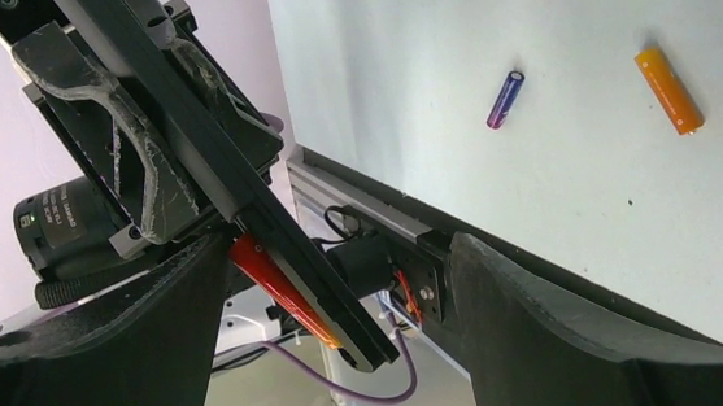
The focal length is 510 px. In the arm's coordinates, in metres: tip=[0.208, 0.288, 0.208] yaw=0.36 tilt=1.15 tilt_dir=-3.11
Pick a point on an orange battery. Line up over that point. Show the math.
Orange battery: pixel (670, 91)
Going straight down, the gripper lands at: (338, 241)
Offset right in the image ≈ -0.028 m, after correcting for the viewing angle (in raw pixels, the point is right of the landing spot)
Offset up in the image ≈ 0.002 m
Image right, in the arm's axes = (cos(yaw), sin(yaw)) = (cos(0.36), sin(0.36)) = (0.936, 0.352)
Image up, in the arm's axes = (-sin(yaw), cos(yaw)) = (-0.352, 0.936)
Move = offset right × image right + offset up × image up = -0.028 × (0.936, 0.352) + 0.002 × (-0.352, 0.936) = (-0.027, -0.008) m
New position = tip + move = (0.208, 0.288) + (-0.027, -0.008) = (0.181, 0.280) m
Length of the move = √((-0.027)² + (-0.008)²) = 0.028 m
Lined up before moving (within 0.02 m)? 0.028 ≥ 0.02, so no
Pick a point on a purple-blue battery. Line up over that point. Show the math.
Purple-blue battery: pixel (514, 78)
Going straight down, the gripper lands at: (338, 241)
Offset right in the image ≈ -0.123 m, after correcting for the viewing angle (in raw pixels, the point is right of the landing spot)
Offset up in the image ≈ -0.025 m, after correcting for the viewing angle (in raw pixels, the point is above the landing spot)
Image right, in the arm's axes = (cos(yaw), sin(yaw)) = (cos(0.36), sin(0.36)) = (0.936, 0.352)
Image up, in the arm's axes = (-sin(yaw), cos(yaw)) = (-0.352, 0.936)
Move = offset right × image right + offset up × image up = -0.123 × (0.936, 0.352) + (-0.025) × (-0.352, 0.936) = (-0.106, -0.067) m
New position = tip + move = (0.208, 0.288) + (-0.106, -0.067) = (0.102, 0.221) m
Length of the move = √((-0.106)² + (-0.067)²) = 0.125 m
Lined up before moving (within 0.02 m)? 0.125 ≥ 0.02, so no
